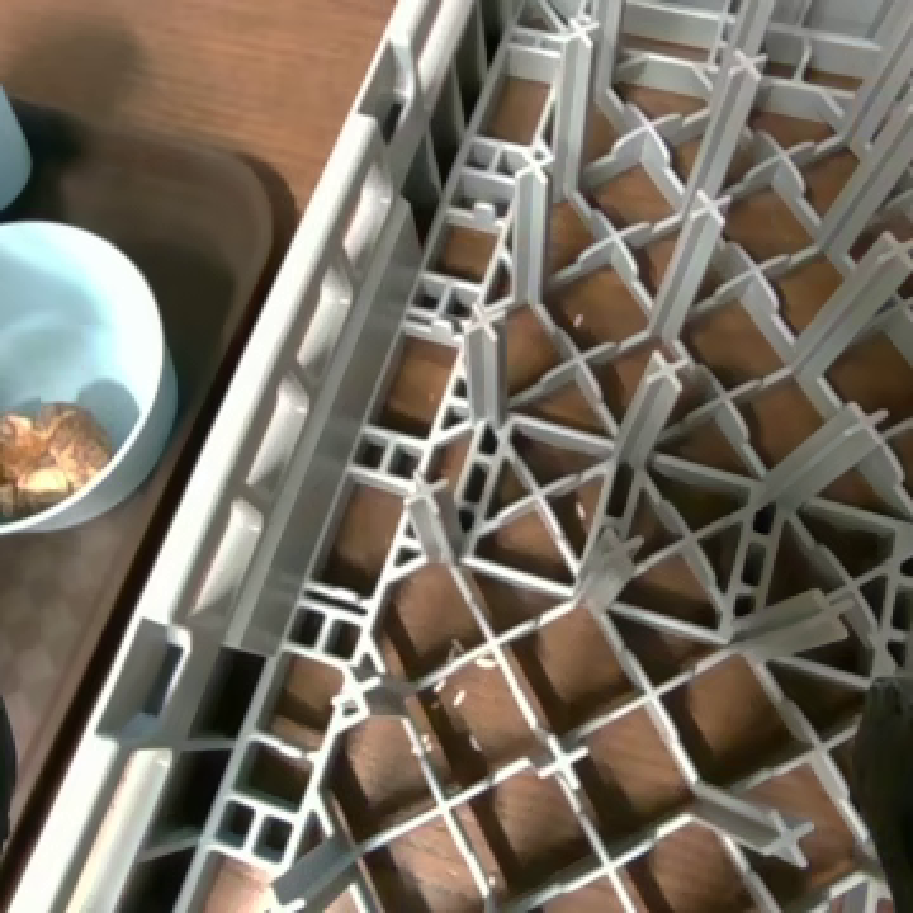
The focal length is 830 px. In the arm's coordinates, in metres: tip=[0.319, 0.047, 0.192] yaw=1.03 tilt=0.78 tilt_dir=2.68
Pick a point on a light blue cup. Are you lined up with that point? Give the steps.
Light blue cup: pixel (16, 325)
Going straight down, the gripper lands at: (488, 752)
Gap right in the image ≈ -0.193 m
Gap up in the image ≈ 0.166 m
Image right, in the arm's axes = (cos(yaw), sin(yaw)) = (cos(1.03), sin(1.03)) = (0.515, 0.857)
Image up, in the arm's axes = (-sin(yaw), cos(yaw)) = (-0.857, 0.515)
Move = gap right × image right + gap up × image up = -0.193 × (0.515, 0.857) + 0.166 × (-0.857, 0.515) = (-0.242, -0.080) m
Goal = tip + move = (0.319, 0.047) + (-0.242, -0.080) = (0.077, -0.033) m
Length of the move = √((-0.242)² + (-0.080)²) = 0.255 m
Lined up (within 0.02 m)? 0.255 ≥ 0.02, so no
